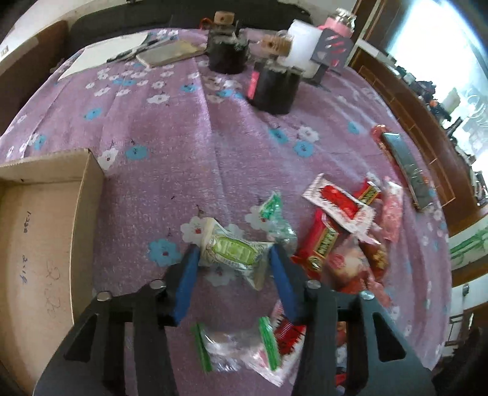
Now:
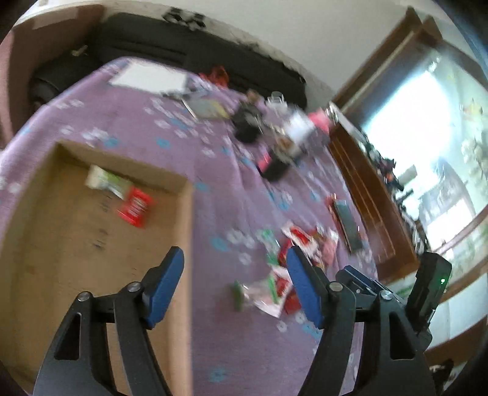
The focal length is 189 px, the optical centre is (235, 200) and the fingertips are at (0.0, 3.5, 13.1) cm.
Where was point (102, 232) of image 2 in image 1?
[24, 259]
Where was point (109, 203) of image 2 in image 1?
[29, 220]
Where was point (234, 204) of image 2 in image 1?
[196, 168]
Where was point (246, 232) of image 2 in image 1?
[224, 217]
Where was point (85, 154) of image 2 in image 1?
[5, 172]
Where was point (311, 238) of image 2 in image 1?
[362, 201]
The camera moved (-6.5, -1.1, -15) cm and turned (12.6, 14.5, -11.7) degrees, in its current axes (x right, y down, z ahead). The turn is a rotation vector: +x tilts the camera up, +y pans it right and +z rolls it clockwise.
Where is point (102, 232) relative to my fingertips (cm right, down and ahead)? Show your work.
In image 1: (24, 259)
Lens distortion: too large to triangulate
Depth by eye ≈ 16.8 cm
Right of the camera ≈ -14.5 cm
Down from the camera ≈ 3.6 cm
From the fingertips = (right, down, depth) − fingertips = (-14.5, 3.6, 16.8) − (0.0, 3.5, 13.1) = (-14.5, 0.1, 3.7) cm
Between the fingers? no
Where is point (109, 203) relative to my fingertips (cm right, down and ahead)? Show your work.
In image 1: (29, 220)
Lens distortion: too large to triangulate
Depth by eye ≈ 18.9 cm
Right of the camera ≈ -14.9 cm
Down from the camera ≈ 0.4 cm
From the fingertips = (right, down, depth) − fingertips = (-14.9, 0.4, 18.9) − (0.0, 3.5, 13.1) = (-14.9, -3.1, 5.8) cm
Between the fingers? no
